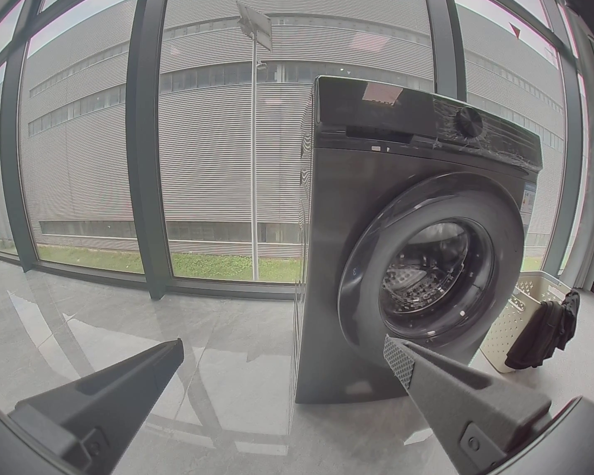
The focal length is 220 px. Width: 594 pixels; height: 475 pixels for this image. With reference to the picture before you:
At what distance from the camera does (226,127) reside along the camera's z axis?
88.5 centimetres

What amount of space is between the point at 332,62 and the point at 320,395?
1270 mm

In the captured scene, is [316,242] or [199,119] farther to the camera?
[199,119]

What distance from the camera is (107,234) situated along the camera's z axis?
103.3 cm

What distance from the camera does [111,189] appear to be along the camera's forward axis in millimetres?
946

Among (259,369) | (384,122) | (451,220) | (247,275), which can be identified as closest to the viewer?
(384,122)

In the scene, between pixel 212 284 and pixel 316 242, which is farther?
pixel 212 284

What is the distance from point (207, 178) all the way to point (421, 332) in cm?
102.3

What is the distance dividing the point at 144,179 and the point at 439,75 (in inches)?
59.43

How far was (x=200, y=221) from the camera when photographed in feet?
3.363

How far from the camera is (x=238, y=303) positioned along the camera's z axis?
41.48 inches

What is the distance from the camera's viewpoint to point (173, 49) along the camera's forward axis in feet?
2.396

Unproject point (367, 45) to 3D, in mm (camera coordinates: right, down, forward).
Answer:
(346, -887, 770)

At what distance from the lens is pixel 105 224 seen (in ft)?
3.323

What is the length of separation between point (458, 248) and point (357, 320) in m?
0.313

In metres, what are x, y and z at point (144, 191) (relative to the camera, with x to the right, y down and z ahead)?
(-0.704, -0.215, 0.846)

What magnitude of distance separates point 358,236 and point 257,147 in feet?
2.409

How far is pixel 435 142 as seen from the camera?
1.055 ft

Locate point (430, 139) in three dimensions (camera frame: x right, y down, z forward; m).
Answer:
(0.231, -0.166, 0.319)

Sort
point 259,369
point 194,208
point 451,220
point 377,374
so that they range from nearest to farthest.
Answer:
point 451,220 < point 377,374 < point 259,369 < point 194,208

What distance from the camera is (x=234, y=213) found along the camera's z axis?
1018 mm

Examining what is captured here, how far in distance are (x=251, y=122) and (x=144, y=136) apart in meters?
0.504

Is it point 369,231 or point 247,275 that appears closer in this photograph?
point 369,231
